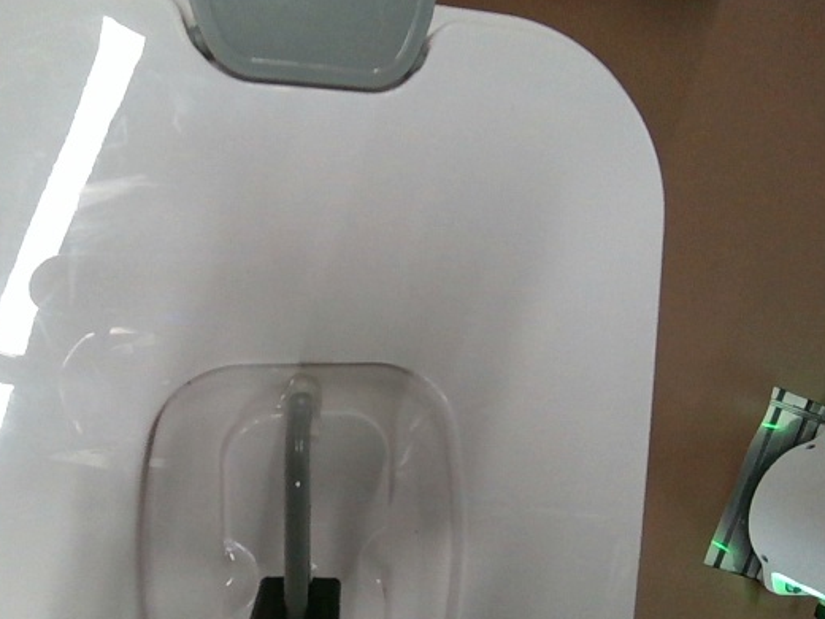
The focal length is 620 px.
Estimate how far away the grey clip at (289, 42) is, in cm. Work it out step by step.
Real size ≈ 5.8 cm
Edge pixels: (205, 42), (422, 42)
Apparent size = 422 - 205 = 217 px
Distance = focal length · real size / apparent size = 620 · 5.8 / 217 = 16.6 cm
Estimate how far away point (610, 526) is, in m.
0.202
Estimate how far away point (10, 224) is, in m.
0.163
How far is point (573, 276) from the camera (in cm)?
18.7
